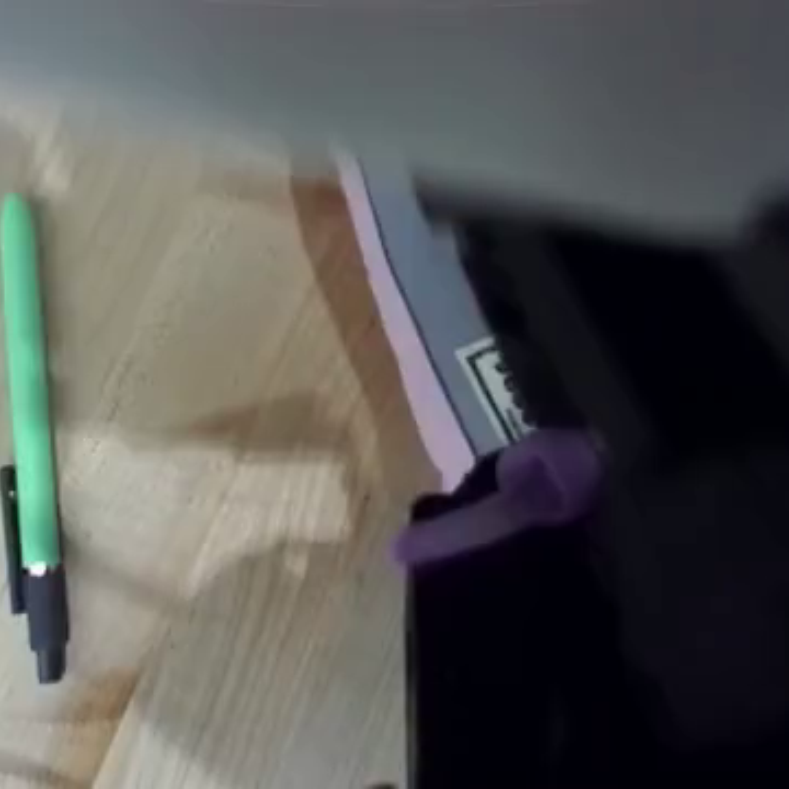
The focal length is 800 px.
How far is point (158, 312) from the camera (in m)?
0.25
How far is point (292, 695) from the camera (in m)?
0.25
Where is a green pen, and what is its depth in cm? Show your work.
Position in the image: (27, 428)
Edges: (8, 193), (44, 683)
Size in the image = √((44 - 8)² + (683 - 193)²) = 491 px
Real size ≈ 14.6 cm
Depth = focal length × real size / size in the image = 800 × 14.6 / 491 = 23.8 cm
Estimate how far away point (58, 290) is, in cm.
24.8
